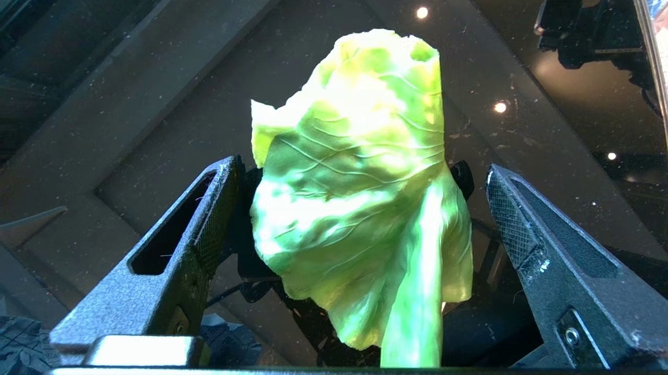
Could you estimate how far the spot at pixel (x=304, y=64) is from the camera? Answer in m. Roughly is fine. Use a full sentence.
The camera sees the spot at pixel (x=304, y=64) at a depth of 0.18 meters.

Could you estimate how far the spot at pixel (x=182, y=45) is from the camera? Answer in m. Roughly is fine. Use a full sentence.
The camera sees the spot at pixel (x=182, y=45) at a depth of 0.16 meters.

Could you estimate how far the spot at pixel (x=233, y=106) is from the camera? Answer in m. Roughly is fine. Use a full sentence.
The camera sees the spot at pixel (x=233, y=106) at a depth of 0.17 meters.

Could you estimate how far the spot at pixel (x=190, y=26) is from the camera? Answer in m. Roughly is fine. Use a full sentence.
The camera sees the spot at pixel (x=190, y=26) at a depth of 0.16 meters.

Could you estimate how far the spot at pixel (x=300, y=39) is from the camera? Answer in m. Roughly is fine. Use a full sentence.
The camera sees the spot at pixel (x=300, y=39) at a depth of 0.18 meters.

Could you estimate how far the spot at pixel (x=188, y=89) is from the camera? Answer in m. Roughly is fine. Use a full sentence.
The camera sees the spot at pixel (x=188, y=89) at a depth of 0.17 meters.

